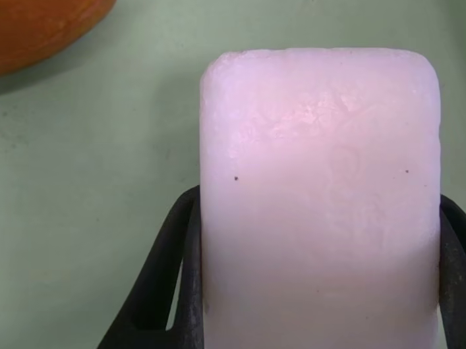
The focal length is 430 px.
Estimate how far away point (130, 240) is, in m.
0.150
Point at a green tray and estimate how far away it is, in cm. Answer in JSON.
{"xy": [25, 237], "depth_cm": 14.6}
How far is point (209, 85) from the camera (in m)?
0.110
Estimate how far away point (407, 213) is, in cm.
11.0
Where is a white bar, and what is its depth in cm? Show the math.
Pixel: (321, 217)
Edges: (201, 217), (439, 217)
Size in the image = 439 - 201 = 238 px
True size: about 6.3 cm
Distance from the camera = focal length * true size / size in the image = 430 * 6.3 / 238 = 11.4 cm
